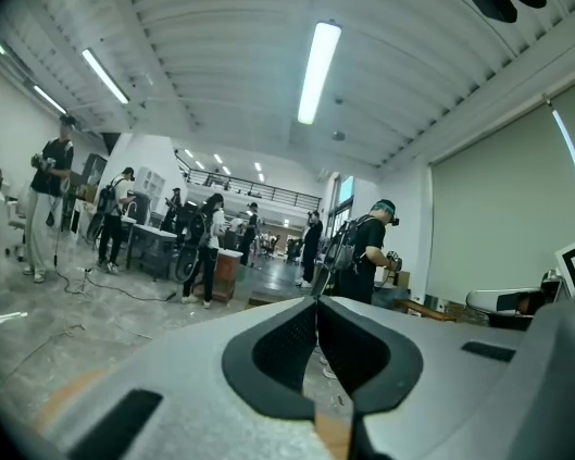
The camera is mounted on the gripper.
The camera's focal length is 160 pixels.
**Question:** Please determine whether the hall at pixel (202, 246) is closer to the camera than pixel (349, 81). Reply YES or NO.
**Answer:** NO

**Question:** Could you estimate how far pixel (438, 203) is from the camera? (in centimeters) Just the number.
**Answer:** 160.3

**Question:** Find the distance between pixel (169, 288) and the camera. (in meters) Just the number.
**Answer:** 2.214

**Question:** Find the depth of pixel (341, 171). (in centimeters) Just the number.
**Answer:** 283.0

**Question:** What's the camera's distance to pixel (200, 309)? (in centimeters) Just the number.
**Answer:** 193.3

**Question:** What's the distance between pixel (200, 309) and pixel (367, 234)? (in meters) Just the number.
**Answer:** 2.125

